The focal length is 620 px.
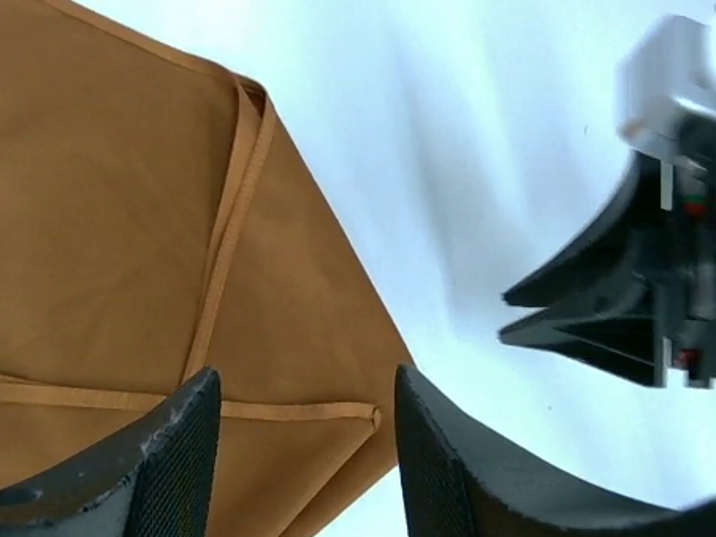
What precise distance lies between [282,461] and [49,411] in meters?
0.117

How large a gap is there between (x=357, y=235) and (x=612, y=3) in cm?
37.7

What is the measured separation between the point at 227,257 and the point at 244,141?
66 millimetres

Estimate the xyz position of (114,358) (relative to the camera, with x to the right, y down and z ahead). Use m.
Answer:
(-0.117, 0.044, 0.290)

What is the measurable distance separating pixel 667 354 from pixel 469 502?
9.56 inches

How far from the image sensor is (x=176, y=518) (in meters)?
0.097

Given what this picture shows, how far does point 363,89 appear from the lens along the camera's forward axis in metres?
0.410

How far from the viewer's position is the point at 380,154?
405 millimetres

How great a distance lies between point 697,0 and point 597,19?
6.99 inches

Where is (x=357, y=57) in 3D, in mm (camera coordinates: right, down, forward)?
(-1, -138, 414)

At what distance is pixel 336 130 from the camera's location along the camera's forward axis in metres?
0.391

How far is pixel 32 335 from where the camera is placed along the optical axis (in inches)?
10.74

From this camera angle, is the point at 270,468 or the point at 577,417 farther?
the point at 577,417

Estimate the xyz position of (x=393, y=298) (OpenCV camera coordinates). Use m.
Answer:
(0.021, 0.019, 0.384)

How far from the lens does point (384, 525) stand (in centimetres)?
34.7

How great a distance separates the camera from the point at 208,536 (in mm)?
286

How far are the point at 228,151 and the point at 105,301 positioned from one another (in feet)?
0.361

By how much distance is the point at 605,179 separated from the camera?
20.52 inches

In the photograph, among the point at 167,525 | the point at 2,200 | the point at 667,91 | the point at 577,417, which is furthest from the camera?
the point at 577,417

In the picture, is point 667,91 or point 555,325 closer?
point 667,91

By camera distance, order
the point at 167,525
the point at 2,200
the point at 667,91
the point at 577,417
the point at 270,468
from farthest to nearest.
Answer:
the point at 577,417 > the point at 270,468 > the point at 2,200 > the point at 667,91 > the point at 167,525

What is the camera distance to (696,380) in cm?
28.9

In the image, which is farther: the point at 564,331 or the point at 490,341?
the point at 490,341
